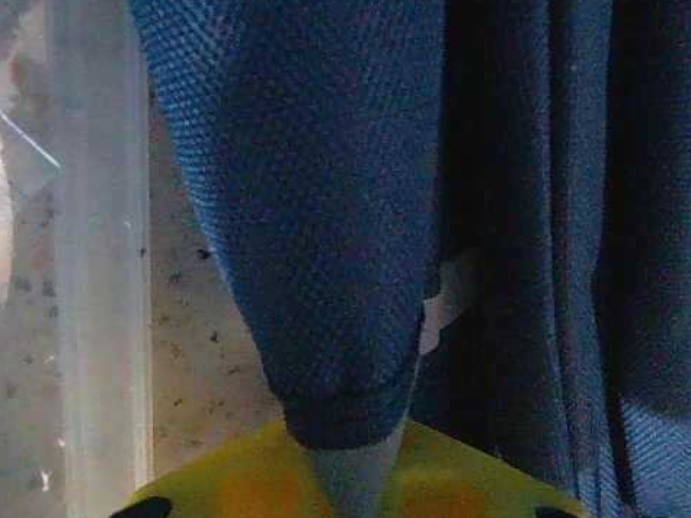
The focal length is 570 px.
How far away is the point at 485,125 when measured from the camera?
0.307 ft

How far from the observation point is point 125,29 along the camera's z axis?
0.248 feet

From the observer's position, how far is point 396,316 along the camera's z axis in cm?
6.2

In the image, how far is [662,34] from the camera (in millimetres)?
106

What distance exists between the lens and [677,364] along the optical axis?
0.127 m

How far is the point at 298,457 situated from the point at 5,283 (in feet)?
0.143

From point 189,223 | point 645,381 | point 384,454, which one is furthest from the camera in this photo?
point 645,381

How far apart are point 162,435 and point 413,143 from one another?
0.208ft

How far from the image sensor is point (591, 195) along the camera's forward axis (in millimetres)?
107

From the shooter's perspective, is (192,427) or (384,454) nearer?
(384,454)

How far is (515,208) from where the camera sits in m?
0.097

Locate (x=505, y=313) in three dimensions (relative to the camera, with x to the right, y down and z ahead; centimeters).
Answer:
(3.0, 1.0, 10.6)

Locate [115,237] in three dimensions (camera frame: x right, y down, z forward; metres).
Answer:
(-0.033, -0.003, 0.080)

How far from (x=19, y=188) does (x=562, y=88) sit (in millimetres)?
84

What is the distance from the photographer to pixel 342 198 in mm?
56

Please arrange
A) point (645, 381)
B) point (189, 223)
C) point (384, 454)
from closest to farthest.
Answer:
point (384, 454)
point (189, 223)
point (645, 381)

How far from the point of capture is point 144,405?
0.089 metres

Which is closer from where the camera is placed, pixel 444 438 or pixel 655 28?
pixel 444 438

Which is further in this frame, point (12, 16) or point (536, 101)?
point (536, 101)

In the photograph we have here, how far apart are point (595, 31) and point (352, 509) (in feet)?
0.279

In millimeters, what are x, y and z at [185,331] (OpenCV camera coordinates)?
(-26, 11, 91)

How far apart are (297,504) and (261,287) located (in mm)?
25

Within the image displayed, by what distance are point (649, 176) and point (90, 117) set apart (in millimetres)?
105
